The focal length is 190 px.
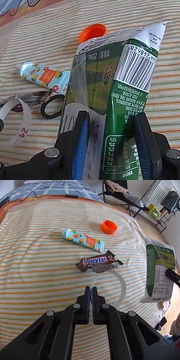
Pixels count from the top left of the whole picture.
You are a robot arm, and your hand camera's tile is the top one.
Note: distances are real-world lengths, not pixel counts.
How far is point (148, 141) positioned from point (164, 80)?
0.155 meters

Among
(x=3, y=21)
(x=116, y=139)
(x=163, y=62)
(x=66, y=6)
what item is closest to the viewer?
(x=116, y=139)

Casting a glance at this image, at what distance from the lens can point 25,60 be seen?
0.361 meters

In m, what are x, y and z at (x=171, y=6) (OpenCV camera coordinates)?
(0.140, -0.144, 0.291)

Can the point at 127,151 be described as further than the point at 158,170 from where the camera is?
Yes

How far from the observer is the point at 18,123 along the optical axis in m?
0.280

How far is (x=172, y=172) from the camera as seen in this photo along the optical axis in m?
0.070

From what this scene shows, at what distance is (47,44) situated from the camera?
362 millimetres

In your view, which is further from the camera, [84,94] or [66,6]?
[66,6]

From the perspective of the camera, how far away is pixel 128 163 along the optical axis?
10.8 cm

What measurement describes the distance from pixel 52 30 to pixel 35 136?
223 millimetres

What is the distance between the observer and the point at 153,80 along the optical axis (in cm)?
23.1

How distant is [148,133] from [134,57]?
44 millimetres

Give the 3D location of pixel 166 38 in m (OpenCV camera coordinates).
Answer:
(0.109, -0.073, 0.257)

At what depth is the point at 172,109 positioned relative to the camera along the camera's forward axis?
20.3cm

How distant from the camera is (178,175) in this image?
2.53 inches

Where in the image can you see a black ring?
[52,106]

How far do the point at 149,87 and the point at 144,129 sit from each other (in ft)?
0.093
